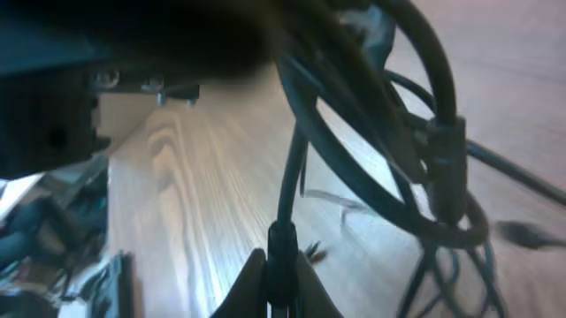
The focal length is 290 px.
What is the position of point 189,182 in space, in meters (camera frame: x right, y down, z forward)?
(-0.149, 0.040, 0.473)

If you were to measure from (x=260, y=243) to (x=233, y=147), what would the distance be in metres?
0.178

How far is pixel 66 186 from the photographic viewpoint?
2.013 m

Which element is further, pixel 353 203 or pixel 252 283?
pixel 353 203

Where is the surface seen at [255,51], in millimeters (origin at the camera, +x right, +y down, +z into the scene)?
(-5, -23, 61)

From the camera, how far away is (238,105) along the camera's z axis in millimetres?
506

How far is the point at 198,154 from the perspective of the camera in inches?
19.77

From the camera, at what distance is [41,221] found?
1.831 m

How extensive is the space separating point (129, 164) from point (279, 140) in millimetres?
435

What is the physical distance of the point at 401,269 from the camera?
0.750ft

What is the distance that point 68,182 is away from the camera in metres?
2.012

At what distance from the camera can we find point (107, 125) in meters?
0.720

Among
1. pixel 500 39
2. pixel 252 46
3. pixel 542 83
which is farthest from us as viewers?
pixel 500 39

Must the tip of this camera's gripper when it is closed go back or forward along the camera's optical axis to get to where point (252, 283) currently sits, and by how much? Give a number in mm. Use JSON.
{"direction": "back", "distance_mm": 26}

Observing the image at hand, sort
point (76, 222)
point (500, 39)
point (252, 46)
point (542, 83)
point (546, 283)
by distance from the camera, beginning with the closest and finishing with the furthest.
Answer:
1. point (252, 46)
2. point (546, 283)
3. point (542, 83)
4. point (500, 39)
5. point (76, 222)

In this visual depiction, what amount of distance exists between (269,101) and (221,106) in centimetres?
12.6

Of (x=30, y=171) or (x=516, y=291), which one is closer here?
(x=30, y=171)

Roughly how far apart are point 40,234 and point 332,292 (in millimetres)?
2234

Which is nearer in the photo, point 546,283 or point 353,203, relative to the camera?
point 546,283

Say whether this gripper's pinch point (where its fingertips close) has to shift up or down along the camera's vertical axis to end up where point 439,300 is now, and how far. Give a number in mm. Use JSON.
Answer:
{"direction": "down", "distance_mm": 68}

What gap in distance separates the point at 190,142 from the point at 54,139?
0.477 metres

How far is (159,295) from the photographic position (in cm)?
37.8

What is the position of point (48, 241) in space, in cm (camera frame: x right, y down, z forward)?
(-147.8, 53.2, 180.9)

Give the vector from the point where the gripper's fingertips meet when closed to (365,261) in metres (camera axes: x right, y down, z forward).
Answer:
(0.075, 0.055, 0.154)

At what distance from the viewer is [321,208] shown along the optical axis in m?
0.301

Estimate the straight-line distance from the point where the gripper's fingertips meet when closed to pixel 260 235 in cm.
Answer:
24.2

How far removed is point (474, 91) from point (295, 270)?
278 mm
